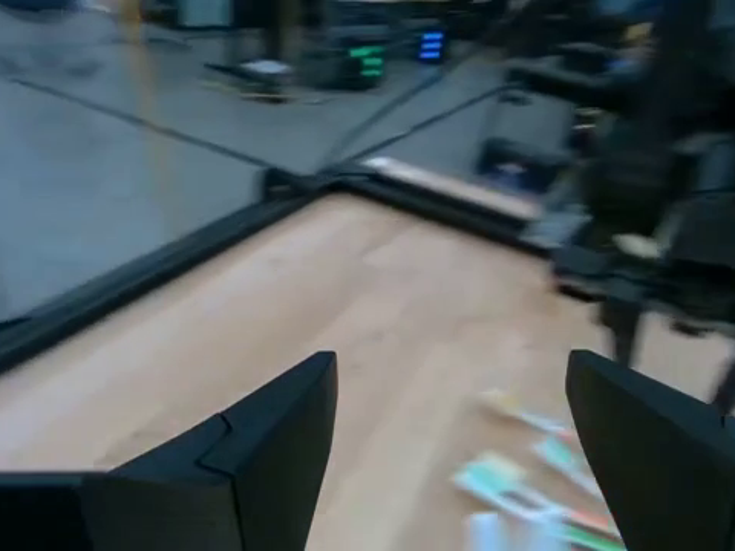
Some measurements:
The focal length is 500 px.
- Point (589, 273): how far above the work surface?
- 0.148 m
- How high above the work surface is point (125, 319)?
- 0.000 m
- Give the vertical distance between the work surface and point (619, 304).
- 0.139 m
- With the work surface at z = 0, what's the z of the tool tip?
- 0.221 m
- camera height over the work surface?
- 0.294 m
